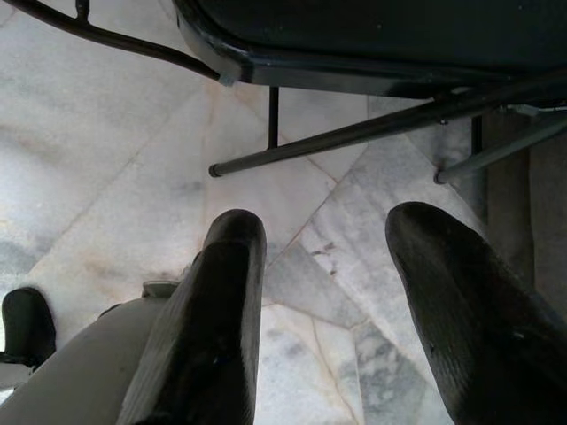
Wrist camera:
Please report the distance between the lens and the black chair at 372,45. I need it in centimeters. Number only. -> 26.2
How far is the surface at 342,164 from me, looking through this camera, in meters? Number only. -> 0.691
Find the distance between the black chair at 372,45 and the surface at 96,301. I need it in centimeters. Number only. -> 61.1
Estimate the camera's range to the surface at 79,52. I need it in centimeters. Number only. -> 62.6
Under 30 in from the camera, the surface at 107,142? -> Yep.
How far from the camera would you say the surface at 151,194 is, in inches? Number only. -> 25.3
